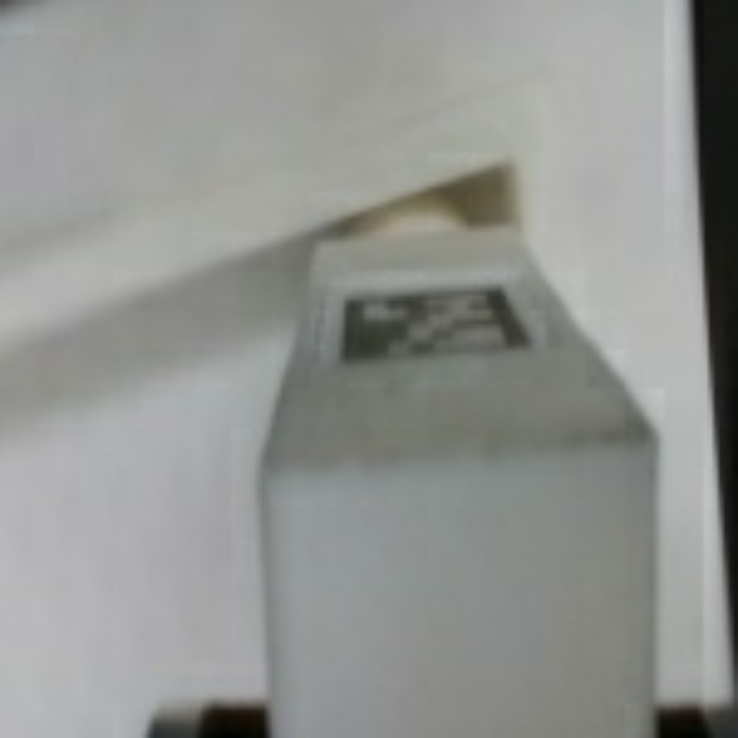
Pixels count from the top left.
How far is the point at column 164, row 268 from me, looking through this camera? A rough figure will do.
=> 0.12 meters
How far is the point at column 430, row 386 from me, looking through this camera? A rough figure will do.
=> 0.07 meters
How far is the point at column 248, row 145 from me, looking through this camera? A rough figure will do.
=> 0.12 meters
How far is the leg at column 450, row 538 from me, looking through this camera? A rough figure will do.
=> 0.06 meters
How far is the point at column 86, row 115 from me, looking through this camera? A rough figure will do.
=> 0.12 meters
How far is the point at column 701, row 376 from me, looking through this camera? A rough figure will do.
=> 0.12 meters
